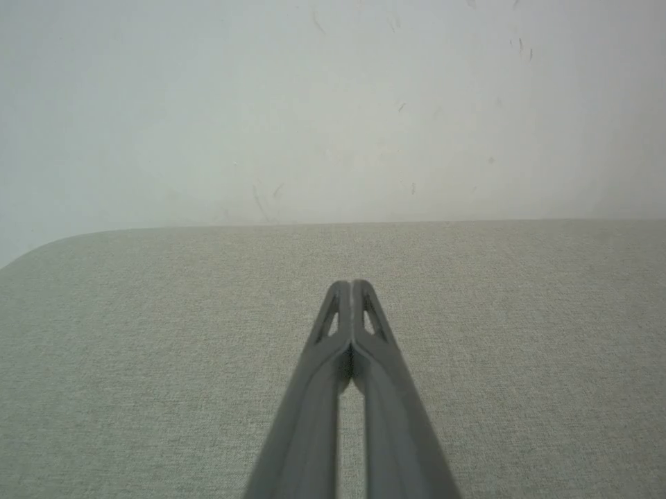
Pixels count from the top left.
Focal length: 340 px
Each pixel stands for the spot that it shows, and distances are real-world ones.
Input: Measure how far the spot at pixel 266,260 and the spot at pixel 329,128 are from each other. Reply in plain English.
Output: The vector from the spot at pixel 266,260 to the spot at pixel 329,128 has a length of 264 millimeters.
Input: Is the spot at pixel 266,260 set back farther from the camera than the spot at pixel 42,209? (yes/no)
Output: no
Input: From the camera, how far is the spot at pixel 295,172? Reply in plain English.
Output: The spot at pixel 295,172 lies at roughly 572 millimeters from the camera.
Input: What is the distance between the camera and the spot at pixel 329,128? Reply in plain English.
Output: Seen from the camera, the spot at pixel 329,128 lies at a depth of 528 millimeters.
Input: What's the distance from my viewpoint to the spot at pixel 195,405? Reply in plain English.
Output: The camera is separated from the spot at pixel 195,405 by 223 millimeters.
Input: How far off is the spot at pixel 370,204 from whoever took this picture? Reply in plain English.
Output: The depth of the spot at pixel 370,204 is 597 millimeters.
Input: Quick one: depth of the spot at pixel 121,204? Reply in plain English.
Output: The camera sees the spot at pixel 121,204 at a depth of 615 millimeters.
Input: Now find how far the spot at pixel 42,209 is from the spot at pixel 121,204. Reply in plain English.
Output: The distance of the spot at pixel 121,204 from the spot at pixel 42,209 is about 146 millimeters.
